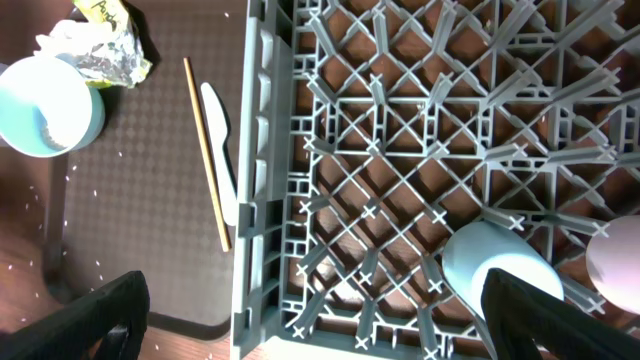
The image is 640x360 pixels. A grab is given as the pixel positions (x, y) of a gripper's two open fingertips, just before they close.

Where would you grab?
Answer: [[491, 145], [520, 162]]

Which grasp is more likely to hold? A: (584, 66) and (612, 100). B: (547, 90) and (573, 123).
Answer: A

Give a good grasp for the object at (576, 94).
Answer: [[581, 68], [621, 81]]

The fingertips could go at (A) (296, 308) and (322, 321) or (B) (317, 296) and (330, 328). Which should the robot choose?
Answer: A

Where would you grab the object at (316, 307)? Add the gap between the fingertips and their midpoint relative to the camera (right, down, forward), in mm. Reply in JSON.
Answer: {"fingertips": [[294, 304], [324, 326]], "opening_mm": 36, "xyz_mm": [-7, 133, 314]}

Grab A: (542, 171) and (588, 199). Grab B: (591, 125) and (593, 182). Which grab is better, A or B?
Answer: B

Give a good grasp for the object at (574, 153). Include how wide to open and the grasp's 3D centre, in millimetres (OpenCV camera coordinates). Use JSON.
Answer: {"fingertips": [[591, 133], [592, 173]], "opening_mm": 32, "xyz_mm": [218, -20, 255]}

